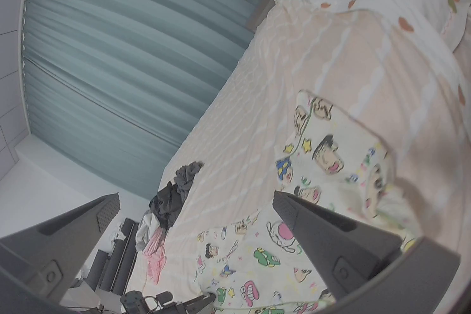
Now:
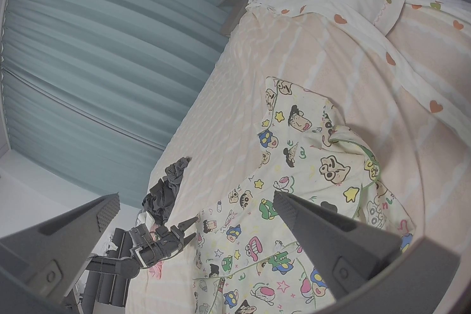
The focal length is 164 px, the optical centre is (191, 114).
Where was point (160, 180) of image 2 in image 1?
[169, 183]
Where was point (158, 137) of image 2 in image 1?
[174, 133]
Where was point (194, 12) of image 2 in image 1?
[218, 4]
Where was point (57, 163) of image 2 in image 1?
[74, 150]
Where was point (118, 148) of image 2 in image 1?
[134, 141]
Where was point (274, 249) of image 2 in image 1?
[271, 301]
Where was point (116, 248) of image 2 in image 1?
[123, 238]
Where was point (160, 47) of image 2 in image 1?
[180, 41]
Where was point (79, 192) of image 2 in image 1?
[95, 181]
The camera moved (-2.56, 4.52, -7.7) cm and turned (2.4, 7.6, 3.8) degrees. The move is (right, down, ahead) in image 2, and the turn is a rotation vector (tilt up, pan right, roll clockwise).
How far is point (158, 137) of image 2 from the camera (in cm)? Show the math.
Match in image 1: (174, 133)
Lens distortion: small
With the camera's turn undone = (174, 133) rotated by (-2.4, -7.6, -3.8) degrees = (153, 142)
Parallax in x = 153 - 158 = -5 px, too small to triangulate
Depth ≈ 184.6 cm
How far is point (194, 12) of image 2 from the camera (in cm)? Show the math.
Match in image 1: (218, 4)
Lens distortion: too large to triangulate
Depth ≈ 131.6 cm
